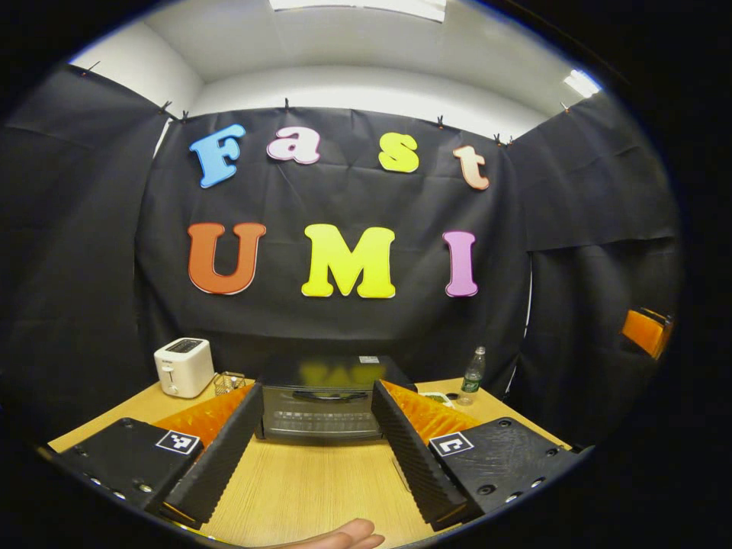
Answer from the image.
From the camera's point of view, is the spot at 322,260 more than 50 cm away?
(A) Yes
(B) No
(A)

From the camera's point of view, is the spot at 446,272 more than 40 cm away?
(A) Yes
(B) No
(A)

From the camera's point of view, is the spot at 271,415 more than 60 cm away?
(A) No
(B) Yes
(A)

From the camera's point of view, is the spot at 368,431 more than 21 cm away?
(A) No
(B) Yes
(B)

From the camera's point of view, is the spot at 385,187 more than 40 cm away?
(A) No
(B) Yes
(B)

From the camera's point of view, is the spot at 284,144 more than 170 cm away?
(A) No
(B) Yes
(A)

